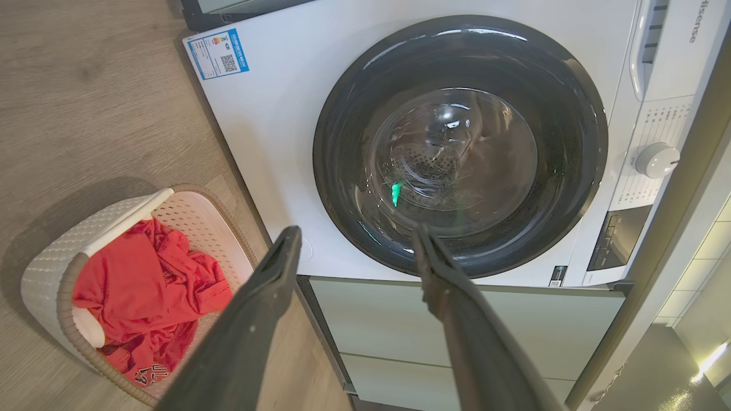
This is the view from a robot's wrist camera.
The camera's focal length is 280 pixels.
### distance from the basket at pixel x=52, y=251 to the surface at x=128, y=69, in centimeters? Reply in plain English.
The straight-line distance between the basket at pixel x=52, y=251 and the surface at x=128, y=69 is 31.1 centimeters.

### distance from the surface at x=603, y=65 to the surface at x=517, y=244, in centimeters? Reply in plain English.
The straight-line distance between the surface at x=603, y=65 and the surface at x=517, y=244 is 31.1 centimeters.

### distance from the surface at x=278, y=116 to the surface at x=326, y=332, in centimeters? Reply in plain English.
The straight-line distance between the surface at x=278, y=116 and the surface at x=326, y=332 is 77.2 centimeters.

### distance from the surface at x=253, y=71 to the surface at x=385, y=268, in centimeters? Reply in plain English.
The straight-line distance between the surface at x=253, y=71 and the surface at x=385, y=268 is 50.6 centimeters.

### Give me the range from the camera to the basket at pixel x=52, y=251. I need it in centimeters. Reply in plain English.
From where the picture was taken, the basket at pixel x=52, y=251 is about 27.6 centimeters away.

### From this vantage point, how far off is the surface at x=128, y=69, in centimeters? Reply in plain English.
From where the picture was taken, the surface at x=128, y=69 is about 43.5 centimeters away.

